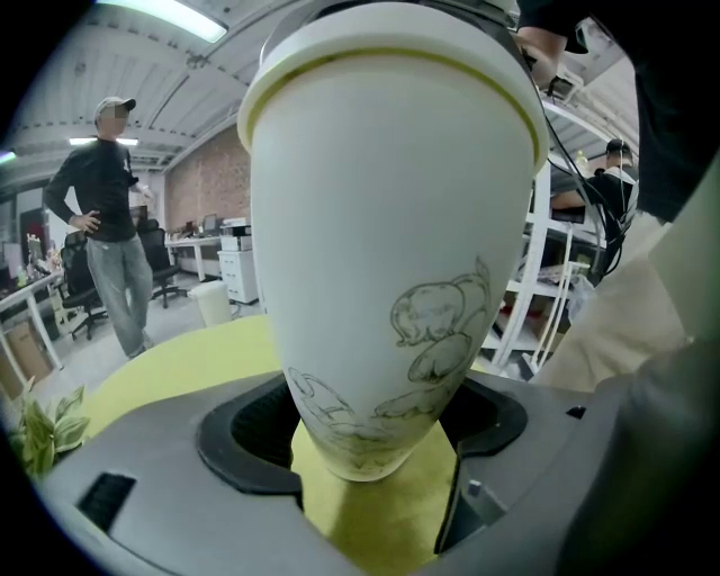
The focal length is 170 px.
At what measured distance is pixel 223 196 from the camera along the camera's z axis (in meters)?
1.970

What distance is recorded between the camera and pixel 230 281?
161.8 centimetres

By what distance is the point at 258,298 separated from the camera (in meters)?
1.815

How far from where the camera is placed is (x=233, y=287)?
163.0cm
